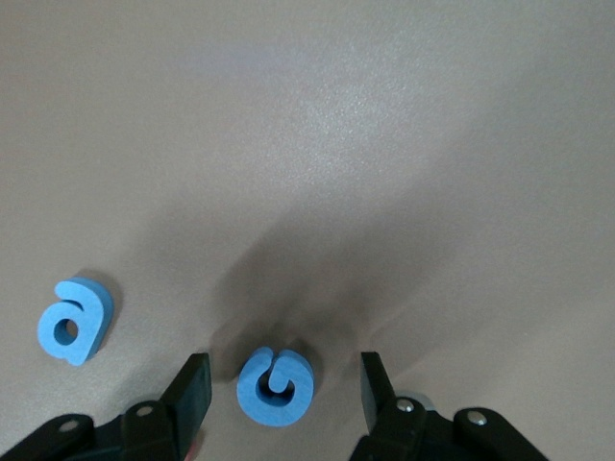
farther from camera: point (473, 133) or point (374, 407)?
=> Point (473, 133)
From the camera, how far is the round blue letter at (275, 384)? Measure in centimetres. Round it. Spell it out.
=> Fifteen centimetres
Work out how far point (501, 90) is from point (537, 310). Measure in centimetres. Round it. Spell it out.
=> Nine centimetres
Tell me the distance from the viewpoint to point (261, 424). Measure in centimetres. Round it. Spell it out.
=> Sixteen centimetres
How far into the scene is point (537, 310), counting from the camera? Measure in centimetres. Round it. Spell it out.
=> Fifteen centimetres
